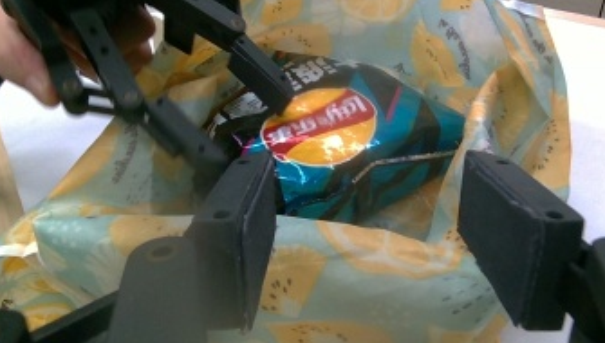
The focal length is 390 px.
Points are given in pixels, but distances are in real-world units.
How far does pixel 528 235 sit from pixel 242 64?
162mm

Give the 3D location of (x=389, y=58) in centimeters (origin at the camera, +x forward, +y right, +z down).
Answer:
(22.2, 5.0, -6.5)

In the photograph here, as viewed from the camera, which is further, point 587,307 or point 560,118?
point 560,118

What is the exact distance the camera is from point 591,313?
6.2 centimetres

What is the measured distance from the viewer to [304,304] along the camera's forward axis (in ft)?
0.358

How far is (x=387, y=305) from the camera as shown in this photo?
0.325 feet

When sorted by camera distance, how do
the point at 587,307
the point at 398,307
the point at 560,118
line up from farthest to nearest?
the point at 560,118 → the point at 398,307 → the point at 587,307

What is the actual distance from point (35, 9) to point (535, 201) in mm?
196

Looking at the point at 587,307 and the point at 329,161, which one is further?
the point at 329,161

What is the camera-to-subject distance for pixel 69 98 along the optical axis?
6.67 inches

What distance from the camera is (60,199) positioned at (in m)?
0.184

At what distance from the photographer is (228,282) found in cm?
7.3

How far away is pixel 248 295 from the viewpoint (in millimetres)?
75

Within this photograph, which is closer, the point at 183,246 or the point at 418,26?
the point at 183,246

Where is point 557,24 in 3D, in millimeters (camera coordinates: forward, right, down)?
(382, 266, -154)

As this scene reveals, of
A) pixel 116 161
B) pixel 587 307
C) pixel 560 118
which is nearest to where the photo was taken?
pixel 587 307

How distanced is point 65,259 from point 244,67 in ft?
0.371

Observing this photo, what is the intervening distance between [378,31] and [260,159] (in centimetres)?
15.5

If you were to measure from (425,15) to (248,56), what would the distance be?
97 millimetres

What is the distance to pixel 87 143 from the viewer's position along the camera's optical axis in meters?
0.381

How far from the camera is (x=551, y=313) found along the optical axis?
2.79 inches

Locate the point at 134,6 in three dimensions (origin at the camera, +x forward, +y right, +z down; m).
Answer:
(0.197, -0.083, -0.082)

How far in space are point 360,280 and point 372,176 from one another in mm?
93
